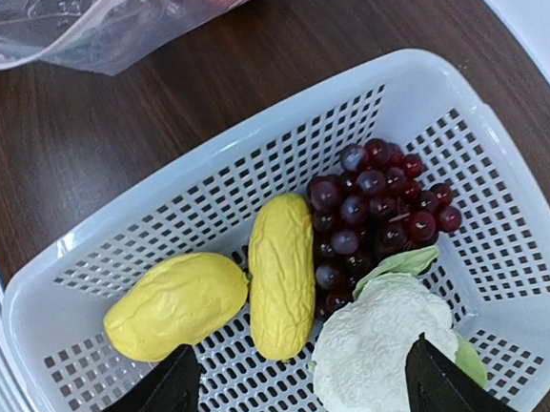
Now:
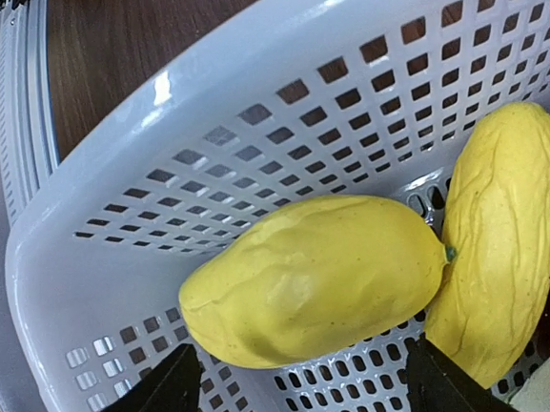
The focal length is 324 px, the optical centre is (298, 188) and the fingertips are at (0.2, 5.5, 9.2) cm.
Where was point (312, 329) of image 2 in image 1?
[182, 319]
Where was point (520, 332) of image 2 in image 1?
[296, 313]
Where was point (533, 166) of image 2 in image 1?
[284, 228]
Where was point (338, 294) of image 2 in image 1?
[192, 298]
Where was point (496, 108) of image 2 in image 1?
[270, 199]
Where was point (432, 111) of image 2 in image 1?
[230, 206]
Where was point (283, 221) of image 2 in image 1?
[161, 269]
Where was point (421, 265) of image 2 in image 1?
[230, 282]
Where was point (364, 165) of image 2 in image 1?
[200, 236]
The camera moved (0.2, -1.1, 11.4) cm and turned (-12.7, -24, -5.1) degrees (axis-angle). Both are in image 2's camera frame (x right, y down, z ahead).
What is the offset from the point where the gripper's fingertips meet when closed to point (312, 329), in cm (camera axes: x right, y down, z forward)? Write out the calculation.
In image 1: (182, 319)
Lens distortion: too large to triangulate
Depth ≈ 9.7 cm
Right of the camera ≈ 0.5 cm
Down from the camera ≈ 4.5 cm
Offset = (right, down, depth) − fingertips = (0.5, 4.5, 9.7) − (0.2, 5.5, 9.2) = (0.3, -1.0, 0.5) cm
Between the fingers? maybe
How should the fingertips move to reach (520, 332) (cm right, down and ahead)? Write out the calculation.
In image 1: (296, 313)
Lens distortion: too large to triangulate
Depth ≈ 8.8 cm
Right of the camera ≈ 7.9 cm
Down from the camera ≈ 5.1 cm
Offset = (right, down, depth) − fingertips = (7.9, 5.1, 8.8) − (0.2, 5.5, 9.2) = (7.7, -0.4, -0.4) cm
Between the fingers? no
